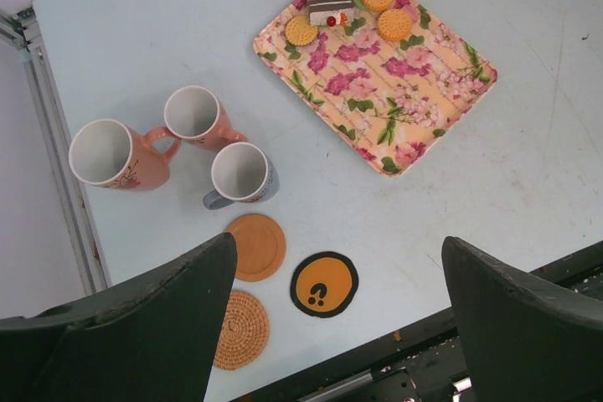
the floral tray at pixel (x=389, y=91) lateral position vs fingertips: 7.1 cm right
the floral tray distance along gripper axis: 35.5 cm
